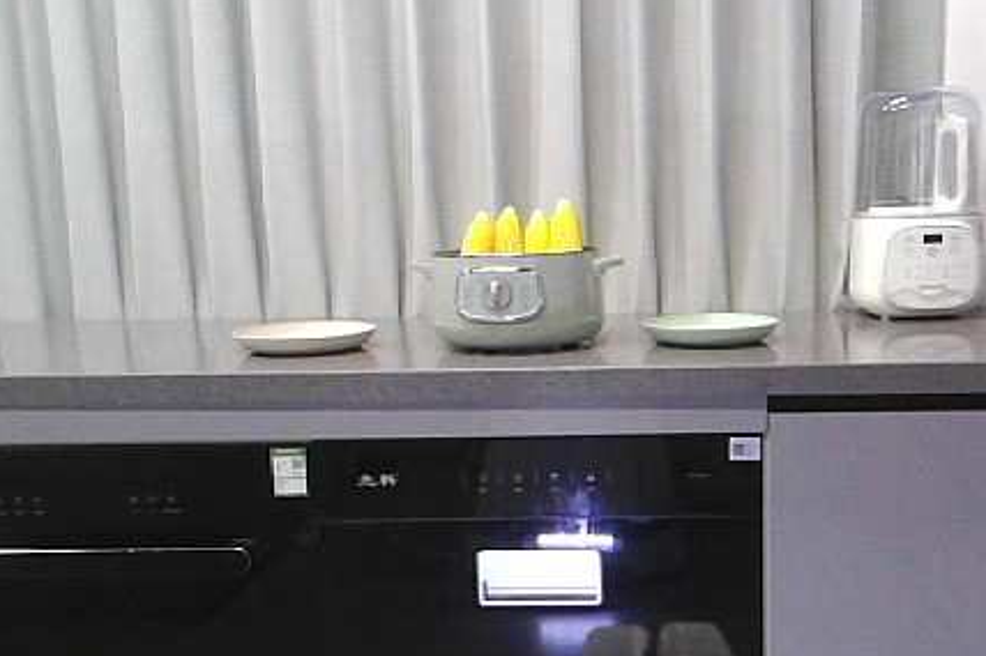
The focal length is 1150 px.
From the look of it, the cream plate at pixel (x=719, y=328) is 1.6 metres from the camera.
The maximum extent of the white blender-like appliance at pixel (x=915, y=219) is roughly 0.4 metres.
